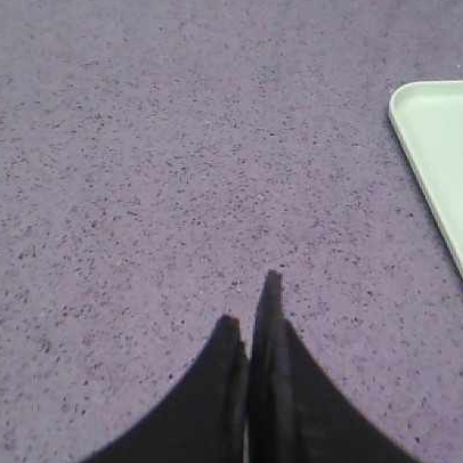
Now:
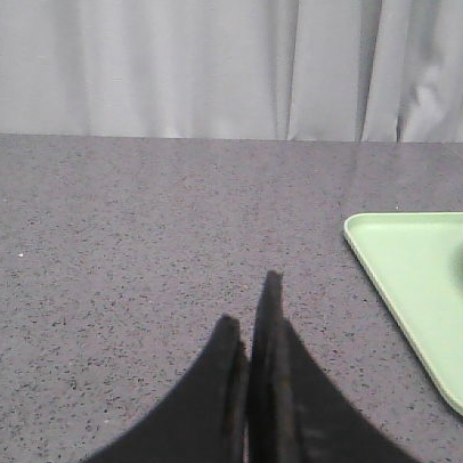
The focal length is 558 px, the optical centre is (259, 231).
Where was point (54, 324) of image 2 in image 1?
[20, 256]
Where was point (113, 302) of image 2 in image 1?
[94, 223]
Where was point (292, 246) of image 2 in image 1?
[320, 132]
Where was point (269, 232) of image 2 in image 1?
[292, 108]
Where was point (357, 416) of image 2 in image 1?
on the gripper
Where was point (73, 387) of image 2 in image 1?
[45, 349]
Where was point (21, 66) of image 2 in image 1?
out of view
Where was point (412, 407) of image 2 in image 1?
[462, 373]
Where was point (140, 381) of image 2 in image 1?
[128, 339]
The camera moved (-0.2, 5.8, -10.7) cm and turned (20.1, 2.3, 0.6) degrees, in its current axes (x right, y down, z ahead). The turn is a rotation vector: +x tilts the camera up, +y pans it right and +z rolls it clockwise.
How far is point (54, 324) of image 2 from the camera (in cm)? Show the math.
Match in image 1: (20, 256)
Lens distortion: small
Corrected for the turn = (20, 256) rotated by (-20.1, -2.3, -0.6) degrees = (-27, 470)
Parallax in y = 470 - 324 = 146 px
Pixels from centre = 470 - 231 = 239 px
Depth = (focal length * move down - pixels from centre * move ahead) / parallax = (558 * 5.8 - 239 * (-10.7)) / 146 = (3236.4 - (-2557.3)) / 146 = 5793.7 / 146 = 39.7 cm
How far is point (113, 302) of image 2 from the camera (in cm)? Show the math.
Match in image 1: (94, 223)
Lens distortion: small
Corrected for the turn = (94, 223) rotated by (-20.1, -2.3, -0.6) degrees = (59, 430)
Parallax in y = 430 - 302 = 128 px
Pixels from centre = 430 - 231 = 199 px
Depth = (focal length * move down - pixels from centre * move ahead) / parallax = (558 * 5.8 - 199 * (-10.7)) / 128 = (3236.4 - (-2129.3)) / 128 = 5365.7 / 128 = 41.9 cm
